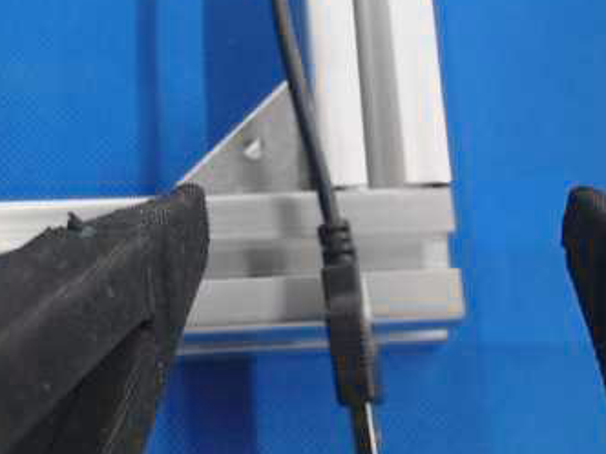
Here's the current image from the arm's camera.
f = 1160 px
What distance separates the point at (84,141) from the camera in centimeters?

26.9 cm

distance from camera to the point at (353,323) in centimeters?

21.0 cm

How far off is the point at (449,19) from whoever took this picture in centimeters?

29.1 cm

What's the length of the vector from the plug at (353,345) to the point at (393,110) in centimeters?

6.6 cm

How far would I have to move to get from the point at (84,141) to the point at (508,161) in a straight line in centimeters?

10.0 cm

